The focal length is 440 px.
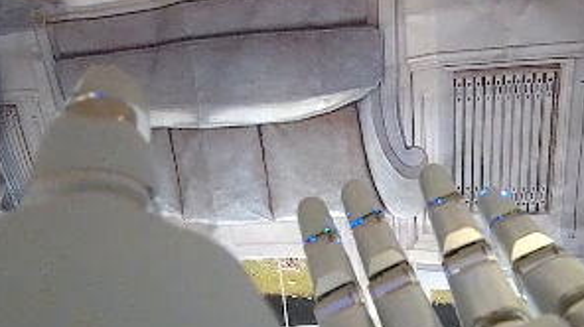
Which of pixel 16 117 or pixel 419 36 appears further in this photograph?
pixel 16 117

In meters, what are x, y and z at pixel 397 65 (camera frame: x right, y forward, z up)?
(0.156, 0.643, 0.128)

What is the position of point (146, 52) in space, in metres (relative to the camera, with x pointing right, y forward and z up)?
(-0.236, 0.831, 0.166)

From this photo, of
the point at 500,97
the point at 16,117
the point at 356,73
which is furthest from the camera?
the point at 16,117

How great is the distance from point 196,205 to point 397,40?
17.17 inches

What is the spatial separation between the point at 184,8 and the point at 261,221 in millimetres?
328

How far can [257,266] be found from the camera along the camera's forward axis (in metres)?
0.79

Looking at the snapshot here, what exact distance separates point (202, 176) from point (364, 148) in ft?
0.95

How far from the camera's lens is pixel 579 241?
58.7 centimetres

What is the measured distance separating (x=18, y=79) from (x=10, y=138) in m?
0.11

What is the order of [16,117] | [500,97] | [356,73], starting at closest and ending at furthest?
[500,97] → [356,73] → [16,117]

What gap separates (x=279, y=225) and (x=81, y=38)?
452 millimetres

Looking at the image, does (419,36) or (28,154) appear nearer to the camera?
(419,36)

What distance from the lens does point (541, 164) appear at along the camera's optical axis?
59.0 cm

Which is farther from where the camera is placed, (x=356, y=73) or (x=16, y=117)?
(x=16, y=117)

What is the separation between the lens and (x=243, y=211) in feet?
2.54

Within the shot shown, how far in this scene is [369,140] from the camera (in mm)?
678

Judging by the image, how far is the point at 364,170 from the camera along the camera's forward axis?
695mm

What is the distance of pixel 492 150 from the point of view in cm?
61.2

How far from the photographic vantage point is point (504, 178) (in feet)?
2.01

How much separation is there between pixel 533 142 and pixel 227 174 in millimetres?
485

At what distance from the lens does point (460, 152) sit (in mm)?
629

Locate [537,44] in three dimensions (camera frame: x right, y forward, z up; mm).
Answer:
(330, 570, 147)
